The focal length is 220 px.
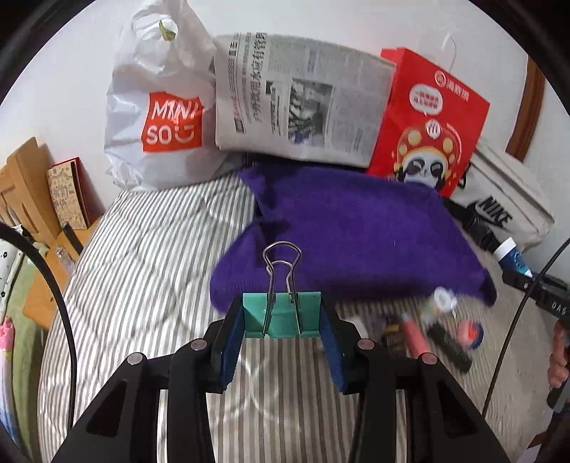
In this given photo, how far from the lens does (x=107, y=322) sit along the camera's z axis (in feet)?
0.53

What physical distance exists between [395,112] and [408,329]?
12.45 inches

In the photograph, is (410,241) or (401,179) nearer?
(410,241)

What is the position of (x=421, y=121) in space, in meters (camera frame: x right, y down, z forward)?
(0.238, -0.212, 0.270)

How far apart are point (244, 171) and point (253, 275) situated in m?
0.18

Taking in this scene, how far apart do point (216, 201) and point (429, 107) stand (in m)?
0.39

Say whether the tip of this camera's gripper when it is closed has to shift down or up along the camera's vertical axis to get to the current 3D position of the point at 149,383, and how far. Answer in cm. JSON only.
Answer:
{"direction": "down", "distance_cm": 1.6}

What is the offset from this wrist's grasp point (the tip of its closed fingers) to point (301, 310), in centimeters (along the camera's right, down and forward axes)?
(1.1, -0.1, -1.7)

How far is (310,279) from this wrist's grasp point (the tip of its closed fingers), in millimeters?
60

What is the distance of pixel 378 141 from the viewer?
31.0 cm

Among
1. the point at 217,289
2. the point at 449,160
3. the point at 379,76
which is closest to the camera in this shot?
the point at 217,289

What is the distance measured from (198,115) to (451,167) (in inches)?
17.75

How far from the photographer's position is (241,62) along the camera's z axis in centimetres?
21.5

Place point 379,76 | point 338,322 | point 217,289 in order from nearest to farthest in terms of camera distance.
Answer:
point 338,322, point 217,289, point 379,76

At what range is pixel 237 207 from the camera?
29.8 centimetres

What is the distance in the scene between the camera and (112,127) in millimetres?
213

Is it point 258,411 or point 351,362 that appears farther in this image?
point 258,411

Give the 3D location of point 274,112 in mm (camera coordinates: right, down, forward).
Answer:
(-10, -184, 259)

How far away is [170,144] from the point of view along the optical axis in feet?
0.77

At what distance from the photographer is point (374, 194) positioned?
13.39 inches

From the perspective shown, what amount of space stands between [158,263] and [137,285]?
0.120ft

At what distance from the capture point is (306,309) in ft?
0.37

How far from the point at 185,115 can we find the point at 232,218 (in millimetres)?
149

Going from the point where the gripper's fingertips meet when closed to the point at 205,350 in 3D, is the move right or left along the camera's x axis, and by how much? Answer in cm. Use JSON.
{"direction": "left", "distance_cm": 2.9}

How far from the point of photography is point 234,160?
0.34 m

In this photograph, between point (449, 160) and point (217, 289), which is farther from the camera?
point (449, 160)

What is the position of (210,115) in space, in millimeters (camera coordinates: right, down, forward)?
(-85, -158, 218)
